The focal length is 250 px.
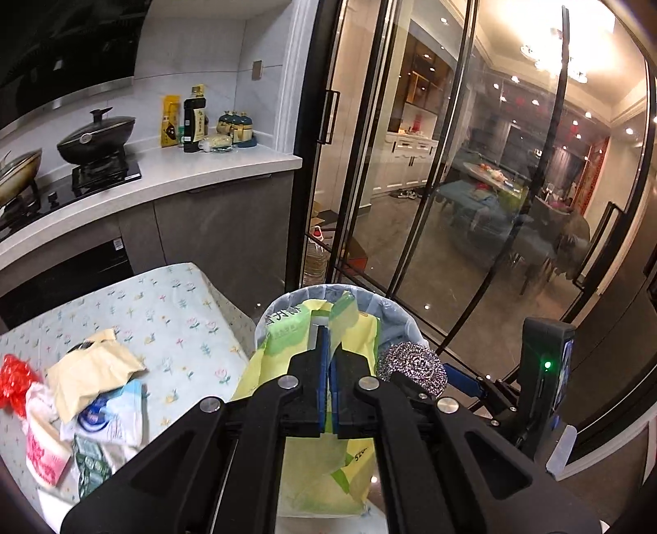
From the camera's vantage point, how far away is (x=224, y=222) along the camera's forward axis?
2.551ft

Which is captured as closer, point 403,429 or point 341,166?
point 403,429

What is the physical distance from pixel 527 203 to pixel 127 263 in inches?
41.83

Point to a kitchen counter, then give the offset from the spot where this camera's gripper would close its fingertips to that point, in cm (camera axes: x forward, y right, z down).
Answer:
[197,168], offset (51.7, -39.8, -33.1)

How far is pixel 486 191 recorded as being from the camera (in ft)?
1.626

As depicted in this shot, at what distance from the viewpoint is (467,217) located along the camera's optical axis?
0.559 meters

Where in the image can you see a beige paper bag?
(90, 374)

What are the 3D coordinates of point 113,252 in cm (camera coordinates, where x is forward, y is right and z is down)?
(52.7, -61.5, -4.0)

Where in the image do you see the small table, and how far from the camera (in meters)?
[172, 320], 0.310 meters

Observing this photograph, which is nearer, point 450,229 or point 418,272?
point 450,229

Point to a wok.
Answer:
(96, 135)

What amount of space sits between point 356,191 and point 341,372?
0.764m

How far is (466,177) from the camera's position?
52.1 cm

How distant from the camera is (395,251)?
30.35 inches

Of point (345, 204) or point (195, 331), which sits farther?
point (345, 204)

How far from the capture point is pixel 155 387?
22.6 centimetres

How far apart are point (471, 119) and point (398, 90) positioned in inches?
8.96

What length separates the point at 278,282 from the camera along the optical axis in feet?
3.843

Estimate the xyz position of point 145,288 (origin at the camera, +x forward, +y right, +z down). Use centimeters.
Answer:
(34.4, -30.9, 3.6)

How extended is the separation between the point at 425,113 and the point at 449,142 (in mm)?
101

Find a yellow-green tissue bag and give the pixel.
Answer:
(283, 341)

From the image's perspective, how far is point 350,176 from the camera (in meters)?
0.752

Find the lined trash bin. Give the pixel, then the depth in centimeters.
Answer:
(394, 312), 39.6 centimeters
